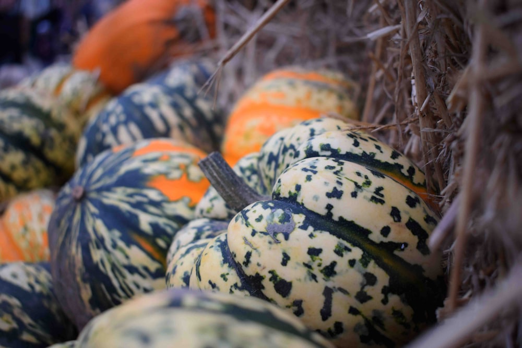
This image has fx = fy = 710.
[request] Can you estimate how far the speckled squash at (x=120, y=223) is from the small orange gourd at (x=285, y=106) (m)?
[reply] It's about 0.142 meters.
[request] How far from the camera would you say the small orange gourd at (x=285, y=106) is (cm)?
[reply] 47.4 centimeters or so.
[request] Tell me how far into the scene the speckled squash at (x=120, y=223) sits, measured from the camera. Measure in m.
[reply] I'd estimate 0.395 meters.
